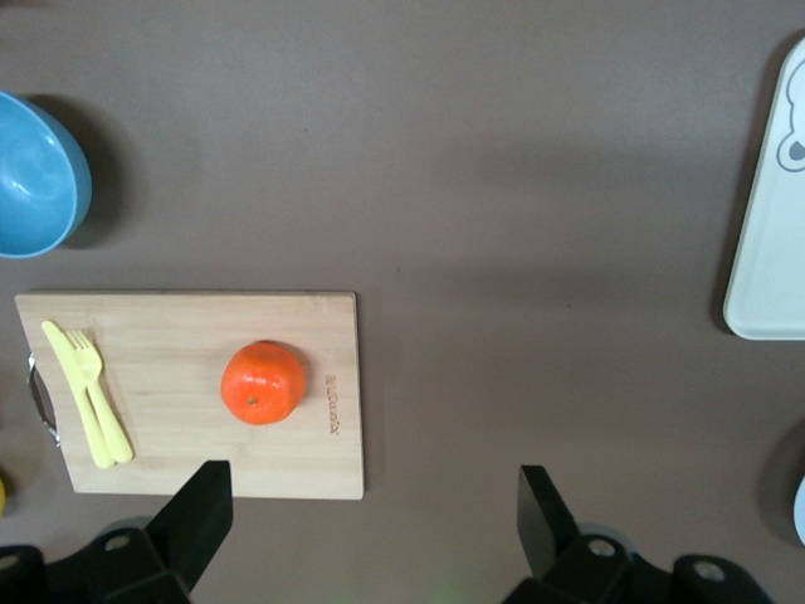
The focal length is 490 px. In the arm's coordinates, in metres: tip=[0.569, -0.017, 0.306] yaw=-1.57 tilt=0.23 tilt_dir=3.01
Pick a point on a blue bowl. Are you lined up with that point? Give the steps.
Blue bowl: pixel (45, 183)
Where the gripper would land: (404, 269)
Error right in the picture: about -0.315 m
Error up in the picture: about 0.089 m
Picture right, in the arm's axes = (cos(yaw), sin(yaw)) = (cos(-1.57), sin(-1.57)) = (0.001, -1.000)
Picture up, in the arm's axes = (-sin(yaw), cos(yaw)) = (1.000, 0.001)
Move = error right * picture right + error up * picture up = -0.315 * (0.001, -1.000) + 0.089 * (1.000, 0.001) = (0.089, 0.315) m
New position = tip + move = (0.569, -0.017) + (0.089, 0.315) = (0.658, 0.298) m
Length of the move = sqrt(0.089^2 + 0.315^2) = 0.327 m
Lined up (within 0.02 m)? 0.327 >= 0.02, so no
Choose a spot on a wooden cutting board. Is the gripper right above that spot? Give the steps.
Wooden cutting board: pixel (166, 345)
Where the gripper would land: (404, 269)
Error right in the picture: about -0.238 m
Error up in the picture: about -0.070 m
Picture right, in the arm's axes = (cos(yaw), sin(yaw)) = (cos(-1.57), sin(-1.57)) = (0.001, -1.000)
Picture up, in the arm's axes = (-sin(yaw), cos(yaw)) = (1.000, 0.001)
Move = error right * picture right + error up * picture up = -0.238 * (0.001, -1.000) + (-0.070) * (1.000, 0.001) = (-0.070, 0.238) m
New position = tip + move = (0.569, -0.017) + (-0.070, 0.238) = (0.499, 0.221) m
Length of the move = sqrt((-0.070)^2 + 0.238^2) = 0.248 m
Lined up (within 0.02 m)? 0.248 >= 0.02, so no
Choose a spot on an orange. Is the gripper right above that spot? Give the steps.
Orange: pixel (264, 376)
Where the gripper would land: (404, 269)
Error right in the picture: about -0.124 m
Error up in the picture: about -0.079 m
Picture right, in the arm's axes = (cos(yaw), sin(yaw)) = (cos(-1.57), sin(-1.57)) = (0.001, -1.000)
Picture up, in the arm's axes = (-sin(yaw), cos(yaw)) = (1.000, 0.001)
Move = error right * picture right + error up * picture up = -0.124 * (0.001, -1.000) + (-0.079) * (1.000, 0.001) = (-0.079, 0.124) m
New position = tip + move = (0.569, -0.017) + (-0.079, 0.124) = (0.490, 0.107) m
Length of the move = sqrt((-0.079)^2 + 0.124^2) = 0.147 m
Lined up (within 0.02 m)? 0.147 >= 0.02, so no
